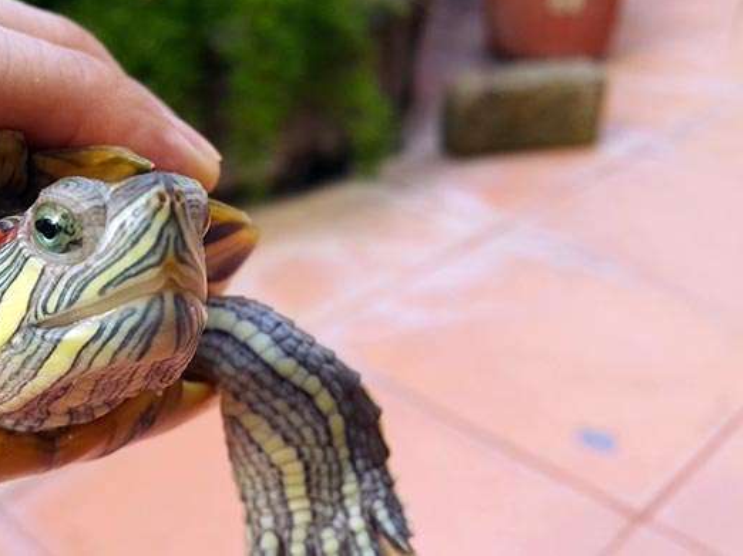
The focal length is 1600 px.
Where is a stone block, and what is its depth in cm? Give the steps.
Location: (524, 107)
Endpoints: (443, 120), (604, 93)
Span in pixels = √((604 − 443)² + (120 − 93)²) = 163 px
True span ≈ 21.0 cm
Depth = focal length × true span / span in pixels = 1600 × 21.0 / 163 = 206.1 cm
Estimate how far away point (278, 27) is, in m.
1.761
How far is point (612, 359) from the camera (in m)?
1.457
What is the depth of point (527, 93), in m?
2.056
